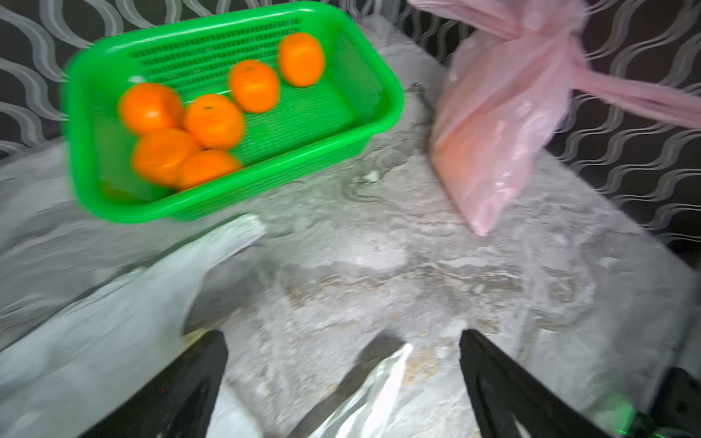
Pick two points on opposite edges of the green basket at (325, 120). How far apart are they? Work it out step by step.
True span ≈ 38.2 cm
Edge pixels: (70, 144), (396, 78)
Span in pixels = √((396 - 70)² + (144 - 78)²) = 333 px
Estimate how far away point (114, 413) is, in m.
0.061
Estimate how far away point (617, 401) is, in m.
0.281
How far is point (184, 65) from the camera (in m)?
0.371
